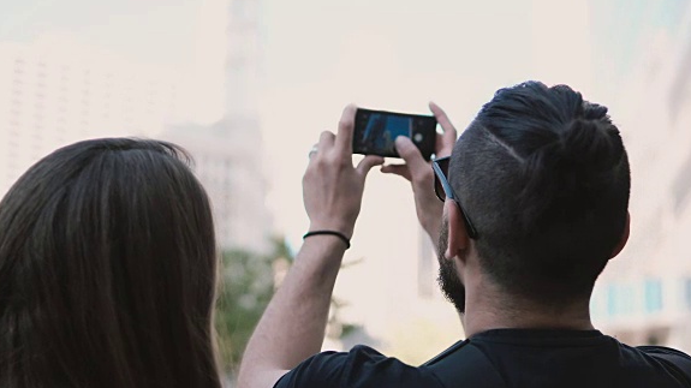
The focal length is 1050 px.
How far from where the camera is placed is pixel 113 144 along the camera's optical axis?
5.68 feet

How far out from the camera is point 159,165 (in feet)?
5.54

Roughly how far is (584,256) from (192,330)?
612 mm

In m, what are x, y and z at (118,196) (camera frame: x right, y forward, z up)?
(-0.35, 1.62, 0.00)

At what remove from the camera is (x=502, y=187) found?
5.11 feet

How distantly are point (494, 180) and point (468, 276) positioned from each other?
17 centimetres

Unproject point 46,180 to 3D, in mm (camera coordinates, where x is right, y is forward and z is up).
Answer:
(-465, 1632, 21)

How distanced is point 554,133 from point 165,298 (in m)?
0.64

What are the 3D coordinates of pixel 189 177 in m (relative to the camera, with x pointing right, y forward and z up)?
(-0.26, 1.72, 0.03)

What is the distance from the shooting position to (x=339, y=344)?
47131 mm

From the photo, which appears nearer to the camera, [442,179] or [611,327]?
[442,179]

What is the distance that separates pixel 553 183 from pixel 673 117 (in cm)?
3915

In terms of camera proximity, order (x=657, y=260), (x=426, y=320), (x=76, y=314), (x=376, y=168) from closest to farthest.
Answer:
(x=76, y=314), (x=376, y=168), (x=657, y=260), (x=426, y=320)

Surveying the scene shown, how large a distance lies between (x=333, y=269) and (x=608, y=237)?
55cm

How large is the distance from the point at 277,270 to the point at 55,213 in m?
40.0

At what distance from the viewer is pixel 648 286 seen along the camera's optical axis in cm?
5260

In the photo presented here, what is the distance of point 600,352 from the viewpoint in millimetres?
1618

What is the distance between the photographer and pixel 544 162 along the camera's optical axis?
5.08 ft

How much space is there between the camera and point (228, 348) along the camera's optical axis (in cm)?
203

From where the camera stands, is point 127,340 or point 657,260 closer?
point 127,340

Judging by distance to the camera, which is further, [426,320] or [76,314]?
[426,320]

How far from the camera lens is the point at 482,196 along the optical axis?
1581 mm

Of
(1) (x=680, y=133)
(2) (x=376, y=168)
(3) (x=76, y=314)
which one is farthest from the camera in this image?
(1) (x=680, y=133)
